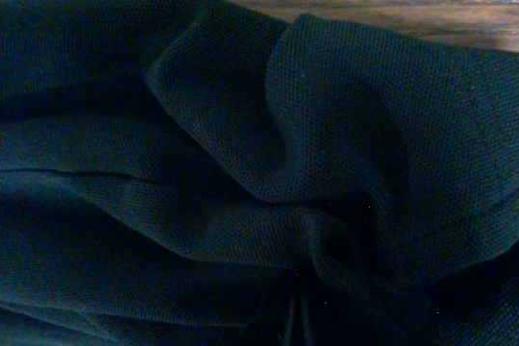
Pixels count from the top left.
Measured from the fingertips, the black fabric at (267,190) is 3 centimetres away.
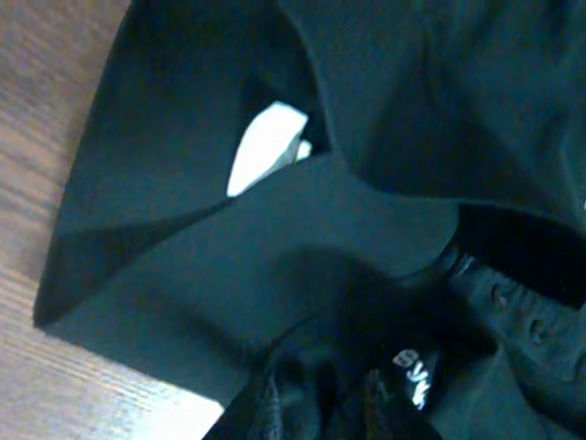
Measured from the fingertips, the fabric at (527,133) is 15 centimetres away.
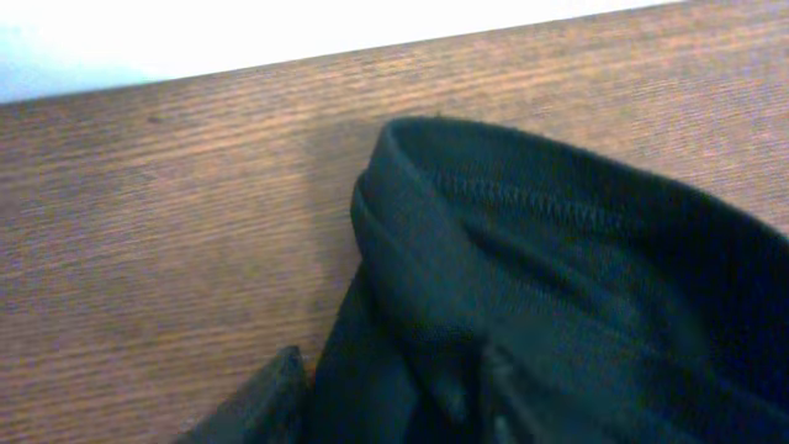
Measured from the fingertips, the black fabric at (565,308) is 5 centimetres away.
